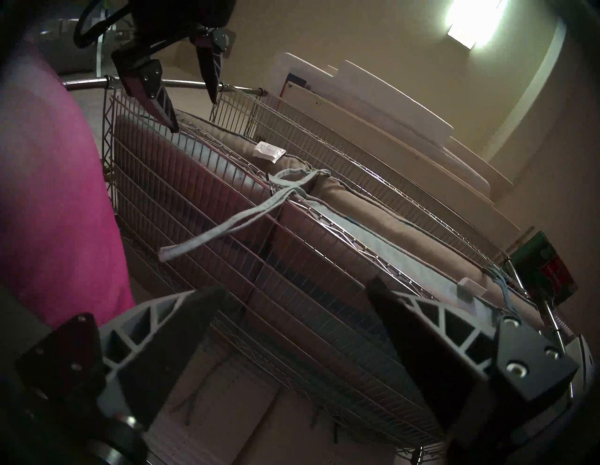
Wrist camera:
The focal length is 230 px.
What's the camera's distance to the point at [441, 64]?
roughly 149.2 cm
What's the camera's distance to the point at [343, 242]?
roughly 31.5 cm
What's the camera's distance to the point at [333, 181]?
roughly 49.8 cm
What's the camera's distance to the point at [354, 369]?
roughly 44.3 cm
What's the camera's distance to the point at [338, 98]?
roughly 88.0 cm
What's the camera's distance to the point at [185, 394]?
roughly 53.9 cm
